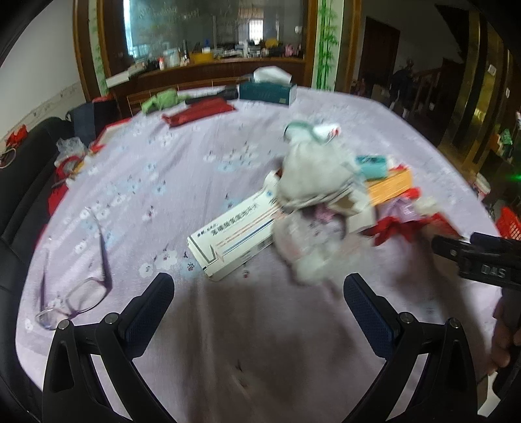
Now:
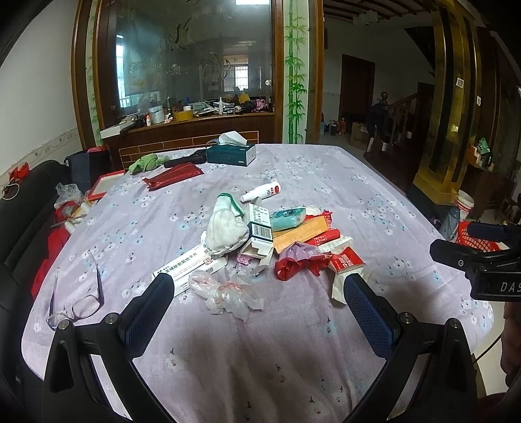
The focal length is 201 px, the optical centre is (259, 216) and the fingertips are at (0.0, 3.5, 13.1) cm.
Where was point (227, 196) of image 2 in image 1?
[303, 127]
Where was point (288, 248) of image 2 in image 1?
[390, 204]
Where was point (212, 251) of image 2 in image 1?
[292, 201]
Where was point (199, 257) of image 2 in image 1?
[262, 210]
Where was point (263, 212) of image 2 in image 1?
[349, 154]
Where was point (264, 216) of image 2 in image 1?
[352, 159]
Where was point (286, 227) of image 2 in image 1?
[372, 177]
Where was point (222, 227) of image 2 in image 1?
[318, 166]
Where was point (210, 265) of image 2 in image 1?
[283, 222]
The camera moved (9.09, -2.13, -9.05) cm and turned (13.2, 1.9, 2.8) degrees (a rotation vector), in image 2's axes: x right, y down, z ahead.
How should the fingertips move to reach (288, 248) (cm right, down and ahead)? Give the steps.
Same point in image 1: (390, 204)
Lens distortion: too large to triangulate
Depth ≈ 26.5 cm
Right of the camera ≈ 4.0 cm
Down from the camera ≈ 4.2 cm
From the fingertips = (right, down, depth) − fingertips = (4.0, 4.2, 26.5) − (0.0, 3.5, 13.1) = (4.0, 0.7, 13.4) cm
Is that point where the fingertips would close? no
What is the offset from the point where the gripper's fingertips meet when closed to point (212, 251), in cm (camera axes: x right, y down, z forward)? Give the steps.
Same point in image 1: (292, 201)
Lens distortion: small
With the camera's turn undone = (292, 201) rotated by (-13.2, -1.9, -2.8) degrees = (286, 246)
Parallax in x = 286 − 212 = 74 px
Pixels from centre = 286 − 259 = 27 px
Depth = (focal length × move right − pixels from centre × move ahead) ÷ parallax = (201 × 9.09 − 27 × (-9.05)) ÷ 74 = (1827.09 − (-244.35)) ÷ 74 = 2071.44 ÷ 74 = 28.0 cm
Right of the camera ≈ -6.7 cm
Down from the camera ≈ 5.0 cm
From the fingertips = (right, down, depth) − fingertips = (-6.7, 5.0, 28.0) − (0.0, 3.5, 13.1) = (-6.7, 1.5, 14.9) cm
Is that point where the fingertips would close? no
